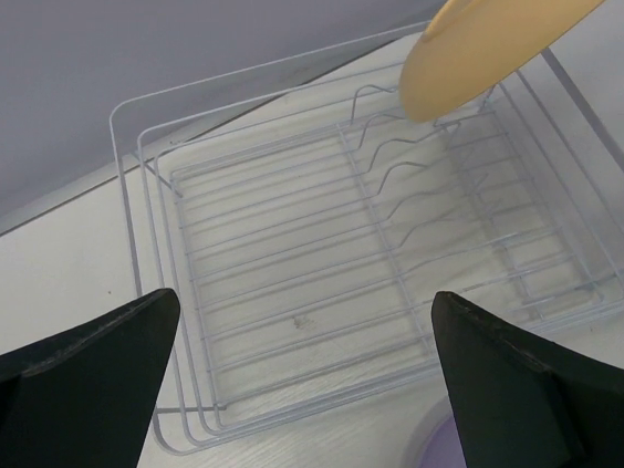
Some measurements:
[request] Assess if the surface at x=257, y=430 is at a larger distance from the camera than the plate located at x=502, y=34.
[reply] yes
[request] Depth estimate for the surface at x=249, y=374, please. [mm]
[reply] 397 mm
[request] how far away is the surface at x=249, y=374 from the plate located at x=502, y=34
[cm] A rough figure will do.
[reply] 33 cm
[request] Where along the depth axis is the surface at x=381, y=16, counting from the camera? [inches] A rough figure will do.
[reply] 22 in
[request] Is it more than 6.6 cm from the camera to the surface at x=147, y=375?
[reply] yes
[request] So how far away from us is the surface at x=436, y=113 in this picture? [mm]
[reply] 240 mm
